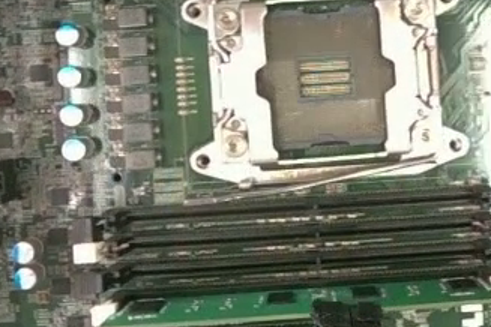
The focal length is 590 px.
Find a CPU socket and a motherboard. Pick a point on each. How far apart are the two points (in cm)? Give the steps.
CPU socket: pixel (326, 83), depth ~ 22.0 cm
Motherboard: pixel (256, 81), depth ~ 21.8 cm
Offset in the image plane ~ 2.6 cm
Depth offset = 22.0 - 21.8 = 0.2 cm
Straight-line distance = sqrt(offset in the image plane**2 + depth offset**2) = sqrt(2.6**2 + 0.2**2) = 2.6 cm
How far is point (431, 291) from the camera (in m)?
0.207
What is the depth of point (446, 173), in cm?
22.3
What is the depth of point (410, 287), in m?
0.212
